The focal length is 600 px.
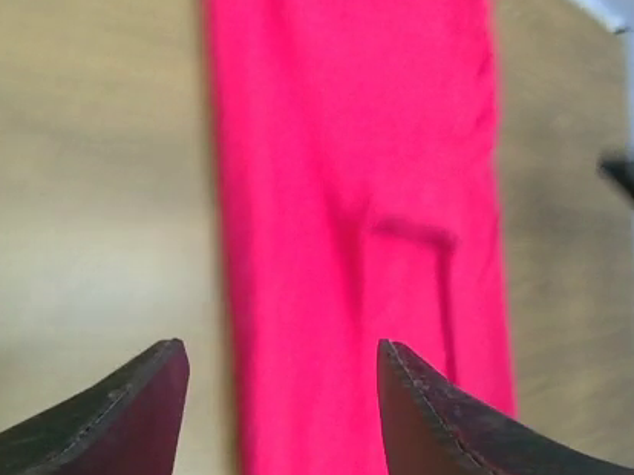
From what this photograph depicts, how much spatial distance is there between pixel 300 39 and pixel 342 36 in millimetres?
40

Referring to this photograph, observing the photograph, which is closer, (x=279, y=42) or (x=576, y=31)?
(x=279, y=42)

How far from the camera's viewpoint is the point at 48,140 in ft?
0.79

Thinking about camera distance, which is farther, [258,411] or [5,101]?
[258,411]

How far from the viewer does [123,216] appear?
0.857 feet

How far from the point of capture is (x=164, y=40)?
0.938ft

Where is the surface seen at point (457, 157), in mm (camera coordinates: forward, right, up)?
(434, 100, 56)

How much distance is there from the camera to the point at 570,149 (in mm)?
610

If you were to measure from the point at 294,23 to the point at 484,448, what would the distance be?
29.8 centimetres

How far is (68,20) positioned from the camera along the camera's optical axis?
9.98 inches

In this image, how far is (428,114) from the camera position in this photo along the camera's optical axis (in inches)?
16.60

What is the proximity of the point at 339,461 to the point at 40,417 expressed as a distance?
27.0 centimetres

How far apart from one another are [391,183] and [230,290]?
5.07 inches

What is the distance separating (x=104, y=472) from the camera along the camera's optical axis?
8.8 centimetres

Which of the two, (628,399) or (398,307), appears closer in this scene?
(398,307)

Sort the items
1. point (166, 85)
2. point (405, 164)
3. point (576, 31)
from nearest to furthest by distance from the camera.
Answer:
point (166, 85) < point (405, 164) < point (576, 31)

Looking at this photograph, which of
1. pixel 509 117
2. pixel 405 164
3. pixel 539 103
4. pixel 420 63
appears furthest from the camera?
pixel 539 103

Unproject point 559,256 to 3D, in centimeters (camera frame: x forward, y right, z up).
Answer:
(57.0, 22.9, -1.9)

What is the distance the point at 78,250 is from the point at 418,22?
0.955 feet

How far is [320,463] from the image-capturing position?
325 mm

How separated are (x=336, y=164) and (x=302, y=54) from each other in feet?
0.20

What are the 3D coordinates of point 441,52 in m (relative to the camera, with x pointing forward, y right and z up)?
(0.445, 0.090, 0.132)

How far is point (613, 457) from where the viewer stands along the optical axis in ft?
2.06
